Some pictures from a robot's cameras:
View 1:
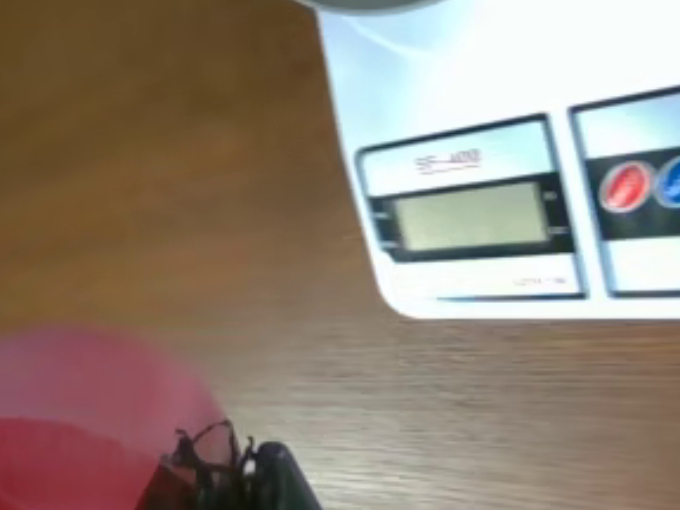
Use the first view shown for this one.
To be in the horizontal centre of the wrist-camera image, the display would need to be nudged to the left.
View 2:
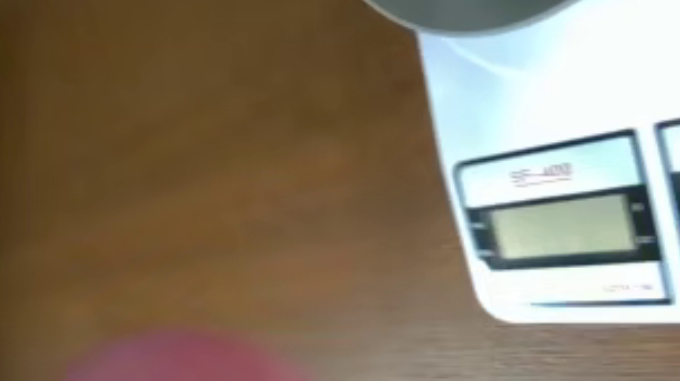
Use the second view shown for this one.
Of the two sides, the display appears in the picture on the right.
